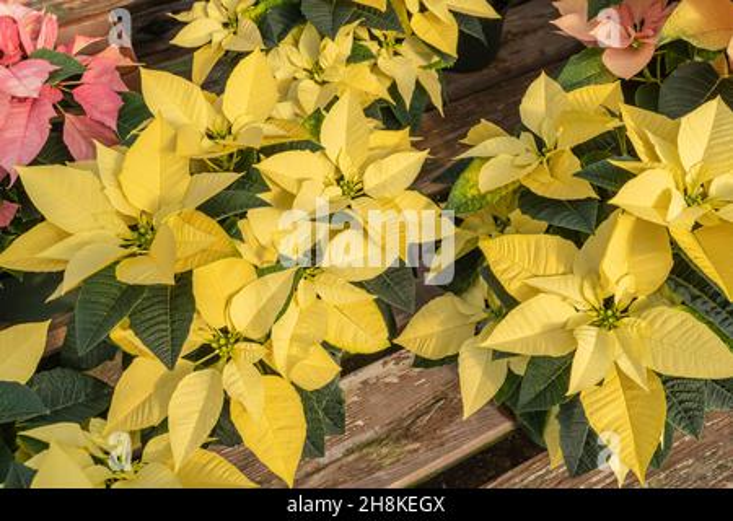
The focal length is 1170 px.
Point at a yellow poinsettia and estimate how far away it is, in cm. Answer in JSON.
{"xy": [119, 461], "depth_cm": 110.2}
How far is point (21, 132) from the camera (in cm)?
129.6
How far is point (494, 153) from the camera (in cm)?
124.4
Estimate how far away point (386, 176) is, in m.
1.223
